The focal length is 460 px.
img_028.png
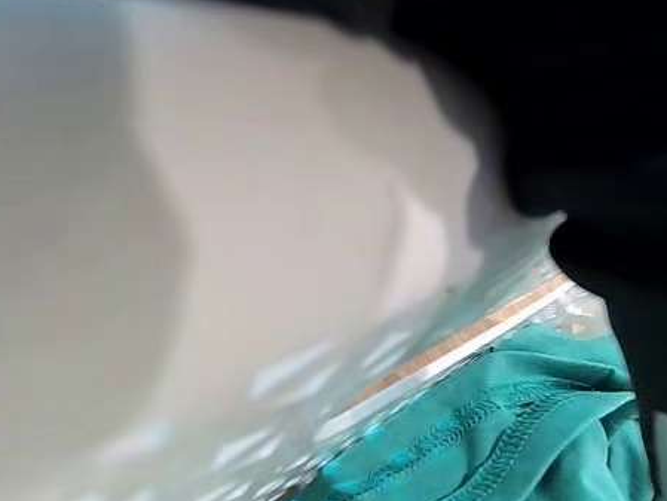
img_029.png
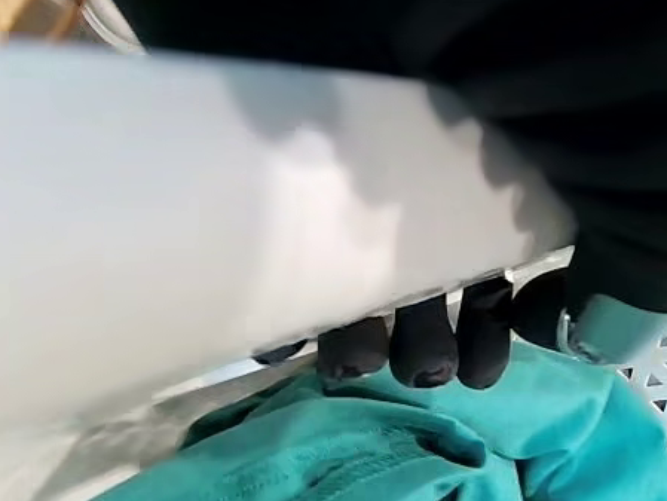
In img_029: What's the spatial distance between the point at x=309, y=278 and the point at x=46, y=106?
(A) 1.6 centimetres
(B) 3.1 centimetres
B

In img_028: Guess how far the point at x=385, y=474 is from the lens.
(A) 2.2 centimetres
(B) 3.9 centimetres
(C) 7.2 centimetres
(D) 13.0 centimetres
D

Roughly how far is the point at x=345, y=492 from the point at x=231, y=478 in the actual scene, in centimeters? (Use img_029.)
3.3 centimetres

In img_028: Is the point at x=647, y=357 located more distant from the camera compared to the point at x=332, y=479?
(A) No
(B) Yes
A

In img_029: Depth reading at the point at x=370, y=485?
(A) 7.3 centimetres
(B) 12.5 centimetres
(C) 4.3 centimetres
B

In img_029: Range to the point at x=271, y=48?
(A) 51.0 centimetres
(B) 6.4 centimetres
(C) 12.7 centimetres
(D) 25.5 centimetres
B

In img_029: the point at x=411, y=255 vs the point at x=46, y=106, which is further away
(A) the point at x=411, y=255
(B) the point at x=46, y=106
A

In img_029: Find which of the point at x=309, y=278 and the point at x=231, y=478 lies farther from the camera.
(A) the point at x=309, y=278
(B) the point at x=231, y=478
B

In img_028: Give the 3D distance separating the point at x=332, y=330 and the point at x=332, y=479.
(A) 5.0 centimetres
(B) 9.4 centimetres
B

